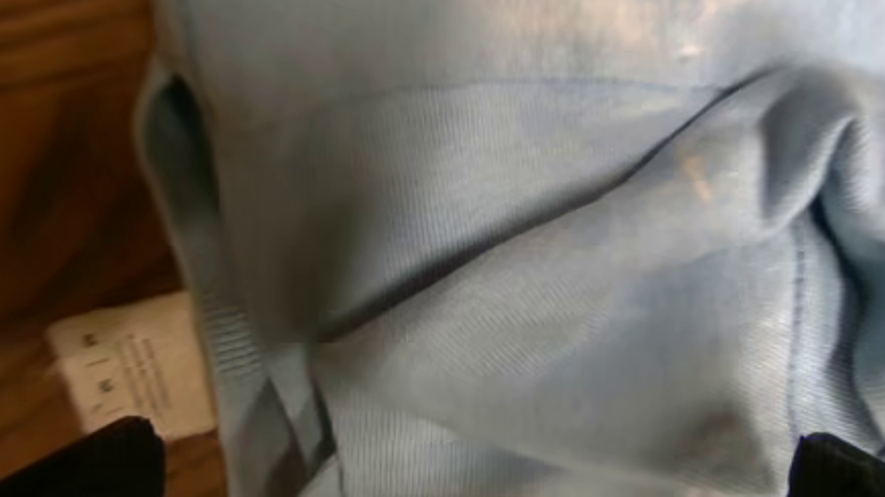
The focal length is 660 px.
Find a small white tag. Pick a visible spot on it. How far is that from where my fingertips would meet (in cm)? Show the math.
Where the fingertips would meet: at (475, 456), depth ~ 9.5 cm
Small white tag: at (128, 353), depth ~ 11.5 cm
Forward = object depth - fingertip depth = 11.5 - 9.5 = 2.0 cm
Right of the fingertips ~ -6.1 cm
Down from the fingertips ~ -1.1 cm
Straight-line distance = sqrt(forward**2 + right**2 + down**2) = sqrt(2.0**2 + (-6.1)**2 + (-1.1)**2) = 6.5 cm
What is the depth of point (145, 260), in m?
0.113
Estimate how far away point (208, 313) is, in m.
0.115
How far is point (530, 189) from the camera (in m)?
0.111
